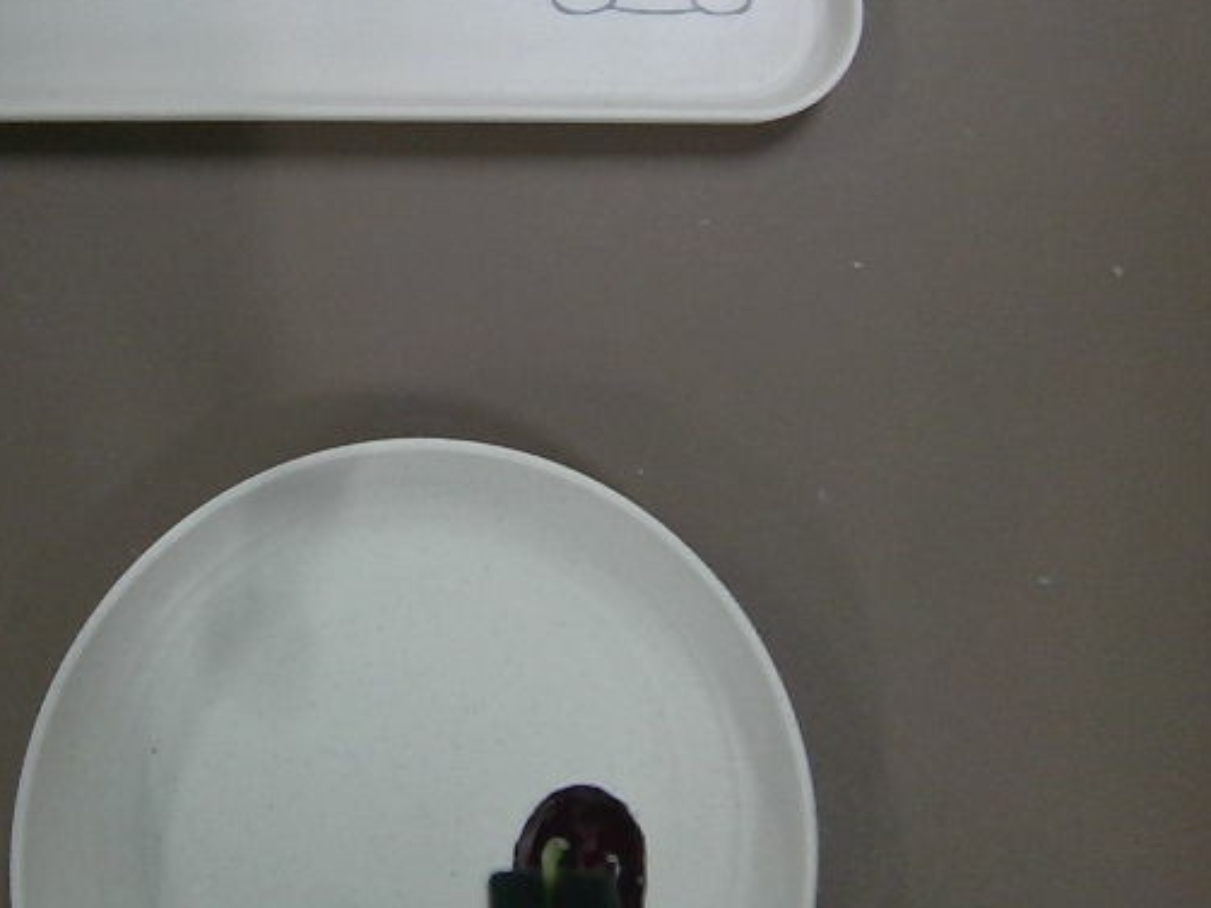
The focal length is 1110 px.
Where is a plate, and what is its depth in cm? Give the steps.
Pixel: (323, 702)
Endpoints: (58, 674), (774, 674)
Size in pixels = 774 - 58 = 716 px
Physical size ≈ 17.9 cm
Depth = focal length * physical size / size in pixels = 1110 * 17.9 / 716 = 27.8 cm
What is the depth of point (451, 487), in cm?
29.6
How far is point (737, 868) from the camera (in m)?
0.290
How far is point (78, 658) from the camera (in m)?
0.276
